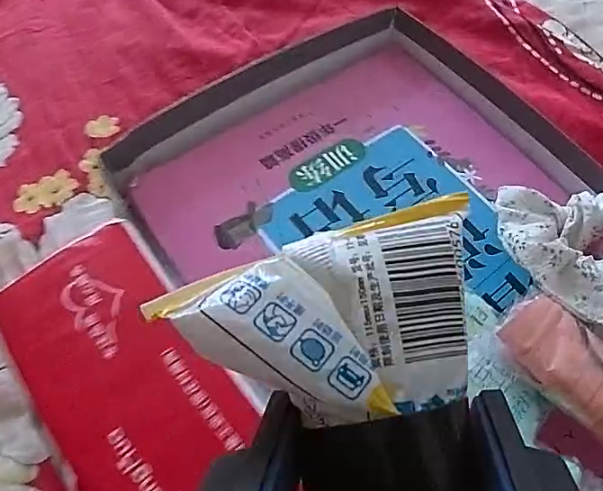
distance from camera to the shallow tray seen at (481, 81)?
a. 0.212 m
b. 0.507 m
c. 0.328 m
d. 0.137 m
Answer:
c
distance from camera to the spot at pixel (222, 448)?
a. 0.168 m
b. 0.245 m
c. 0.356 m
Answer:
a
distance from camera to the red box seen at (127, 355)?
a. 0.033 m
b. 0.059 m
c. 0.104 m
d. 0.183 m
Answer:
d
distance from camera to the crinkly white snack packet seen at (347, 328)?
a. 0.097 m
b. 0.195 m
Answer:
a
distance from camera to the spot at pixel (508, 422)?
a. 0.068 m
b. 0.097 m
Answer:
b
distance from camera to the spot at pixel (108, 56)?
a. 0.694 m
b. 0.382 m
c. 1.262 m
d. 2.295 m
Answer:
b
